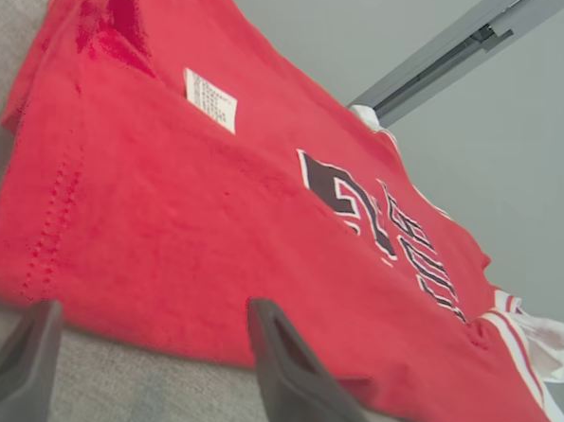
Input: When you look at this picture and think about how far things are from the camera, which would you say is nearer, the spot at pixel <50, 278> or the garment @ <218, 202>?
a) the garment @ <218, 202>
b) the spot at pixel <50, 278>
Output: b) the spot at pixel <50, 278>
